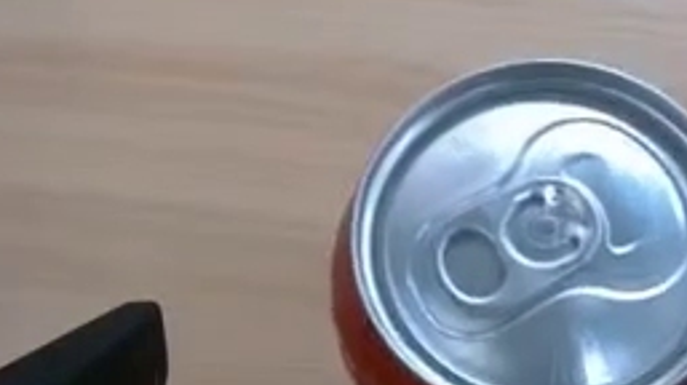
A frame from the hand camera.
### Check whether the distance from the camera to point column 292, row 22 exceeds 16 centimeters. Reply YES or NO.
YES.

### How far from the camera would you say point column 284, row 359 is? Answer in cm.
24.2

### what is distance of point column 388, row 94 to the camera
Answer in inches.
10.7

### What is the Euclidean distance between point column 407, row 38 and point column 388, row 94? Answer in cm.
2.2

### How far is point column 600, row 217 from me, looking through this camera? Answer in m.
0.153

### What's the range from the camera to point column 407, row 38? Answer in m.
0.280

